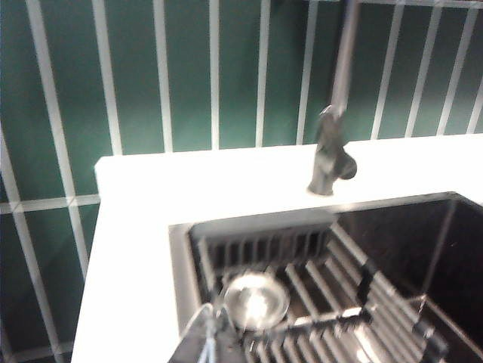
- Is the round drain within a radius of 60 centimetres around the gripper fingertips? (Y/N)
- Y
